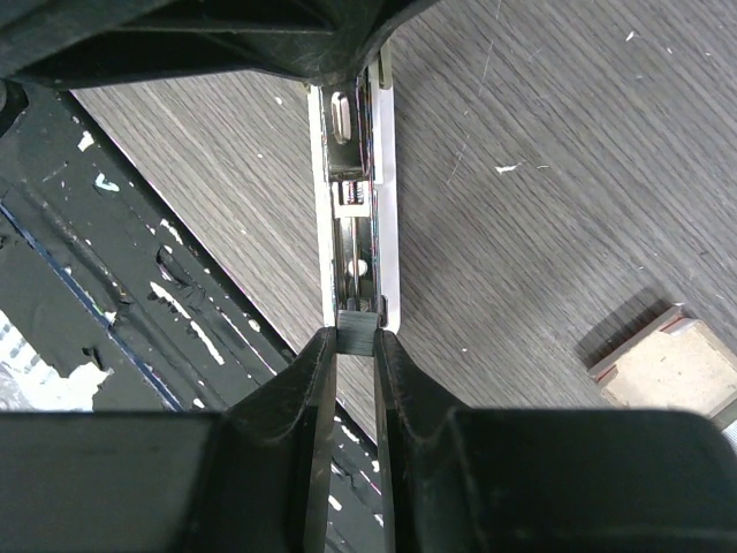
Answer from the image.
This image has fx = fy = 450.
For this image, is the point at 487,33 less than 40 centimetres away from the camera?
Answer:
Yep
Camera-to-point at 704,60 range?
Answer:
14.8 centimetres
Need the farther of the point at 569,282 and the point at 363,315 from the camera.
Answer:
The point at 569,282
